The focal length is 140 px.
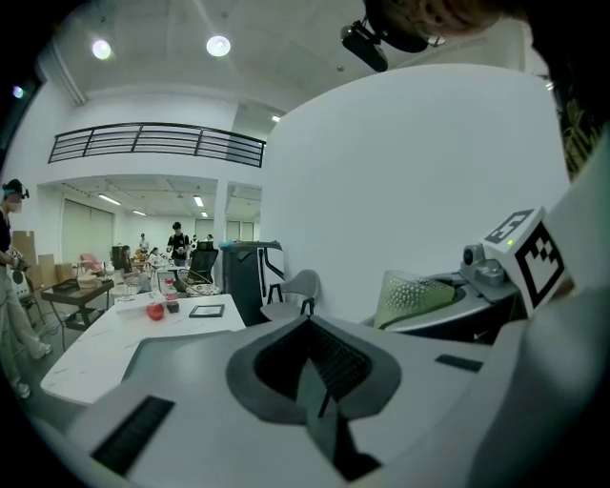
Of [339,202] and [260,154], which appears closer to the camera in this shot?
[339,202]

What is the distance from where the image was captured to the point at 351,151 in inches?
41.68

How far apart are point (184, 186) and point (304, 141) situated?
3.381 metres

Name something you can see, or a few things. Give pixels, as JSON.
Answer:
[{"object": "cup", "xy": [410, 294]}]

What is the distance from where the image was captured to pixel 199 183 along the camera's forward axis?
276.6 cm

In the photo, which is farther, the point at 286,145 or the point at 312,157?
the point at 286,145

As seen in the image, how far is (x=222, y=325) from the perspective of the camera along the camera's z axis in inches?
19.60

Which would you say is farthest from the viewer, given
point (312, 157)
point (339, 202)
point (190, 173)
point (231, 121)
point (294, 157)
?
point (231, 121)

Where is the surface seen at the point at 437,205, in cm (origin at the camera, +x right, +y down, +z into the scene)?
(67.5, -20.6, 57.2)

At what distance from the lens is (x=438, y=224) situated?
0.578 metres

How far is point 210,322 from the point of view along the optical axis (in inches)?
19.66

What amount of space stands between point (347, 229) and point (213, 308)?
1.030 m

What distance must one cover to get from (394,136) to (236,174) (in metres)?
3.040

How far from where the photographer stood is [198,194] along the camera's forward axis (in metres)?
3.518

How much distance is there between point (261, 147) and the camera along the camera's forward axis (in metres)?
3.131

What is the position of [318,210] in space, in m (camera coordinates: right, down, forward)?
(0.127, -0.353, 1.408)

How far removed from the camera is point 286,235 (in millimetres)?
1953

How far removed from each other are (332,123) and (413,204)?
124.0 cm
